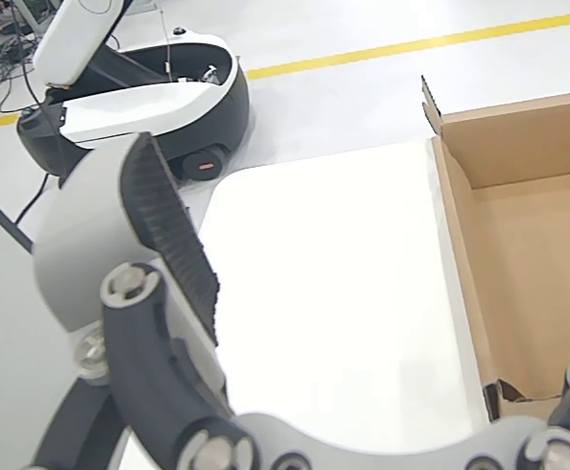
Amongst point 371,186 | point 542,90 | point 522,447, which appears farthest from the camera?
point 542,90

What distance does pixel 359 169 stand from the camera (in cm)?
46.5

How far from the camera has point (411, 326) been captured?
1.129 feet

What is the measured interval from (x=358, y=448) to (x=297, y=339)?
0.092 m

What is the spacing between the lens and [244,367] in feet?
1.208

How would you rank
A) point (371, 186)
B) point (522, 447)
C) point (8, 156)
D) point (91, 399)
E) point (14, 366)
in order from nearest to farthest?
point (522, 447) → point (91, 399) → point (371, 186) → point (14, 366) → point (8, 156)

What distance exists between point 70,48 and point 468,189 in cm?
150.9

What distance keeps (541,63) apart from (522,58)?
0.088 meters

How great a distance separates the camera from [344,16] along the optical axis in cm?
230.3

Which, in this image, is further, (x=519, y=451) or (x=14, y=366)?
(x=14, y=366)

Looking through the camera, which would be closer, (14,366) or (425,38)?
(14,366)

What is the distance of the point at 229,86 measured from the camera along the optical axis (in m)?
1.563

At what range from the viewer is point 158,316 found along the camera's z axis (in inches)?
3.54

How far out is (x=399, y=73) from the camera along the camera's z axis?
181.3 centimetres

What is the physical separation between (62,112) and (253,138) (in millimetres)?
638

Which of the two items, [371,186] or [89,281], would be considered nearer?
[89,281]

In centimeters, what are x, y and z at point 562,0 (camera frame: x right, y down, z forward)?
(128.8, -109.1, 180.6)

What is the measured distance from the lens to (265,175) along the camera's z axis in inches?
19.80

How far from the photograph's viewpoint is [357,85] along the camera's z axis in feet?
6.073

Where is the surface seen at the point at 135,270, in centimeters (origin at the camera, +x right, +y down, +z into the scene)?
(-2.8, 0.6, 9.6)

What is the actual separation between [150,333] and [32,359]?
0.600 metres

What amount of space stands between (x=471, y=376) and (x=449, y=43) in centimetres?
189.2

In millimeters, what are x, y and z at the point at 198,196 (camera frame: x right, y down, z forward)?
(-293, -136, 1660)
